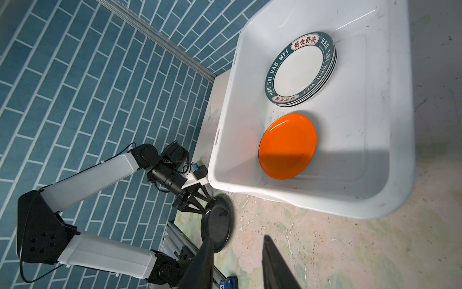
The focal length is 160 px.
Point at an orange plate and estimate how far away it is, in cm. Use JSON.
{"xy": [287, 146], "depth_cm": 39.2}
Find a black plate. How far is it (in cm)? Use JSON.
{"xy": [216, 220], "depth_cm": 51.4}
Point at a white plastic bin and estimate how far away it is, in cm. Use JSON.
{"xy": [312, 205], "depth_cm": 18.8}
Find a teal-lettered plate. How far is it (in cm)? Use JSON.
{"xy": [299, 68], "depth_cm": 41.9}
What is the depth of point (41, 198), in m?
0.30
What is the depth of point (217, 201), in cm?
52.5
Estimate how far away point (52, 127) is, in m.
0.53
